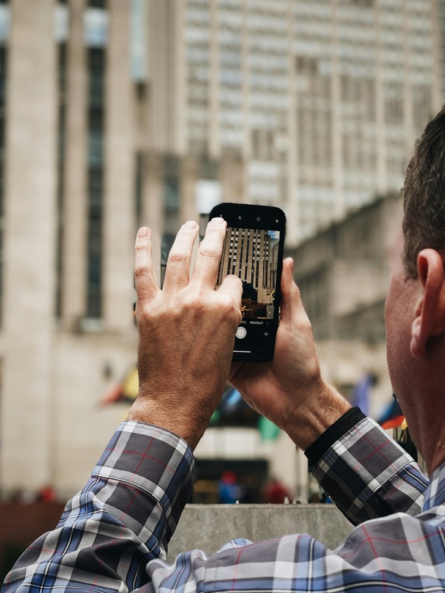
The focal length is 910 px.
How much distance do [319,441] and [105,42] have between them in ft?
169

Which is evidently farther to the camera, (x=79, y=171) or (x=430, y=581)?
(x=79, y=171)

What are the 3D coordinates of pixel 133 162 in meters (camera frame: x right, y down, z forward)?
(-4.80, -7.27, 49.09)

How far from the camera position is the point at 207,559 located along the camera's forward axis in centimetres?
116

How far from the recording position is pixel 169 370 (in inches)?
53.9

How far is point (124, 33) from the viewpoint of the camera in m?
50.0

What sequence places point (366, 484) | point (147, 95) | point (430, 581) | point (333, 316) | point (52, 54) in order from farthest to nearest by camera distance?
point (147, 95)
point (52, 54)
point (333, 316)
point (366, 484)
point (430, 581)

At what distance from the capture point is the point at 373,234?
1695 inches

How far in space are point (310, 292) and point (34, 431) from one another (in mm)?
14068

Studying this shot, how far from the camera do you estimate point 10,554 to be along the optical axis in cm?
1158

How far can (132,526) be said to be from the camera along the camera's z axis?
1.28 m

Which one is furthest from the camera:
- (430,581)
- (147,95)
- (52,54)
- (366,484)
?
(147,95)

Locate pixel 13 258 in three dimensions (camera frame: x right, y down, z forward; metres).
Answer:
(-9.57, -1.75, 41.54)

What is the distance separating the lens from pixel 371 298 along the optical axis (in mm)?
41679

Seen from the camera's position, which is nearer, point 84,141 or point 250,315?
point 250,315

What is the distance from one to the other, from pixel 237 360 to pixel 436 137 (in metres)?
0.61

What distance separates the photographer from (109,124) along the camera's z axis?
163ft

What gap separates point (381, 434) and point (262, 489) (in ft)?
90.6

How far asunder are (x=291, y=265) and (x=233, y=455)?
32.0 metres

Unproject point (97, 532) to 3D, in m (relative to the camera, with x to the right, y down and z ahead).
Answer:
(-0.17, 0.33, 1.26)

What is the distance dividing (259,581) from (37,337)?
1602 inches

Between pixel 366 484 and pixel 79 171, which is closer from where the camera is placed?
pixel 366 484

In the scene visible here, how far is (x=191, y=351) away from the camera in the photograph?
4.53ft
